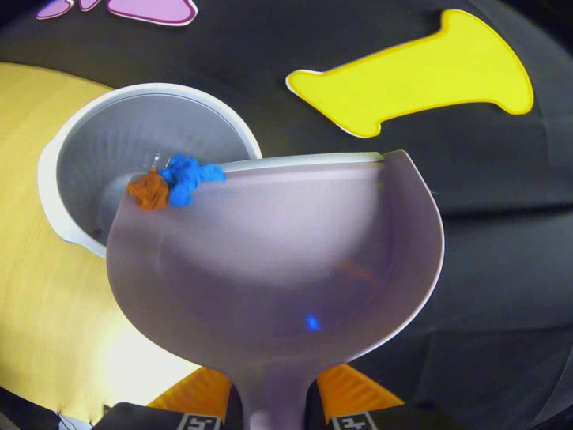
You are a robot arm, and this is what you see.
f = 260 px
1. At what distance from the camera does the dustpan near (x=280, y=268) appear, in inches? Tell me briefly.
That's 6.5 inches.
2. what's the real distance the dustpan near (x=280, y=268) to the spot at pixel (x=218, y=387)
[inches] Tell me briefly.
They're about 3.8 inches apart.
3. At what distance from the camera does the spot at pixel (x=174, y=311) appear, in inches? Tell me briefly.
Looks like 5.4 inches.
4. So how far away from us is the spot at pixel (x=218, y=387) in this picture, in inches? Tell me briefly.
It's roughly 3.4 inches from the lens.
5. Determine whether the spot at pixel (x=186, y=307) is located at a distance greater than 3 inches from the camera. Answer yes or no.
Yes.
